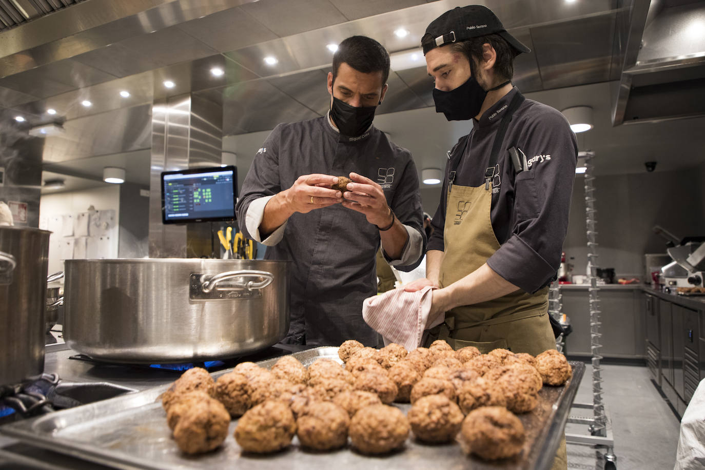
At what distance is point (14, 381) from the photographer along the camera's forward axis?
731 millimetres

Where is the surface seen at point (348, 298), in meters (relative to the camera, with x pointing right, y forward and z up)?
(-0.01, 1.45, -0.20)

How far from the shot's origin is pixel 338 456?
542 millimetres

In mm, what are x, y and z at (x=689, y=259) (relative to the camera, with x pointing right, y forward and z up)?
(3535, 4727, -261)

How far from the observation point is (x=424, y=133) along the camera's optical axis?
5746 millimetres

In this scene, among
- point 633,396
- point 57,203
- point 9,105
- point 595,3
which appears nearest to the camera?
point 595,3

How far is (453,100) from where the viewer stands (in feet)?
4.28

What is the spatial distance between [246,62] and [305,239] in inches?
90.2

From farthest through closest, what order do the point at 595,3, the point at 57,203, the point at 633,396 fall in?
1. the point at 57,203
2. the point at 633,396
3. the point at 595,3

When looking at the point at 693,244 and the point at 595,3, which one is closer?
the point at 595,3

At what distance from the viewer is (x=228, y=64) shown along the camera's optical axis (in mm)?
3316

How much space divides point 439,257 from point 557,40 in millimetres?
2323

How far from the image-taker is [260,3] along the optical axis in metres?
2.43

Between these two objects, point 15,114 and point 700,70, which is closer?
point 700,70

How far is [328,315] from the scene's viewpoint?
1419 mm

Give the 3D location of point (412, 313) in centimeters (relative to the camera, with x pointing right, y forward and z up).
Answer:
(15, 110, -19)

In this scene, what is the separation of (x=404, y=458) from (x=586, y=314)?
6784mm

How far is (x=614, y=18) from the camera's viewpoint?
2.70 metres

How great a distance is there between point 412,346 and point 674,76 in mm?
3019

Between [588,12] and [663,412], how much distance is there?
140 inches

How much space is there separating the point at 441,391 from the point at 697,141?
7.21m

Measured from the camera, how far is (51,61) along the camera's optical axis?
9.93ft

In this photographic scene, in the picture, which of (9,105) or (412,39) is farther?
(9,105)
